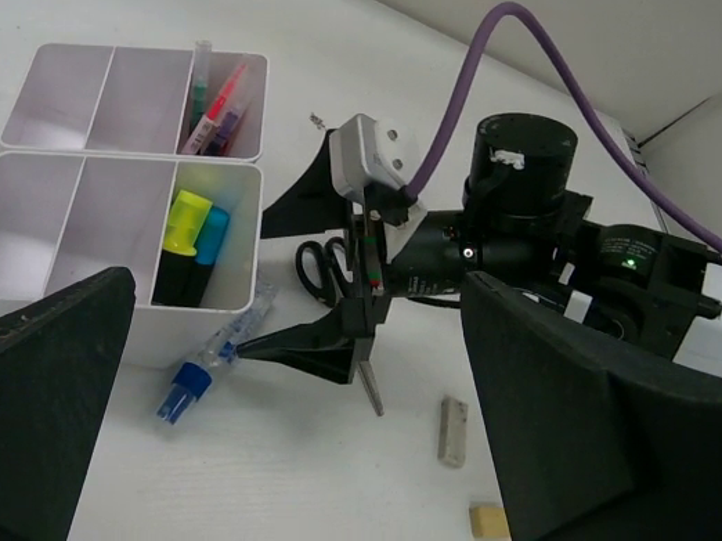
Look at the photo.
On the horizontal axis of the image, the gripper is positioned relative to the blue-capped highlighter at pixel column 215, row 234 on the right.
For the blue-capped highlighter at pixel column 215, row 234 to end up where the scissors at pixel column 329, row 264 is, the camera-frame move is 7.6 cm to the right, 3.1 cm down and 13.5 cm forward.
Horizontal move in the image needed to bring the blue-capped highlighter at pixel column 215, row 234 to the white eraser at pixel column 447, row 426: right.
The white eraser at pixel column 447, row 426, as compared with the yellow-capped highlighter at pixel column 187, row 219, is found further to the right in the image.
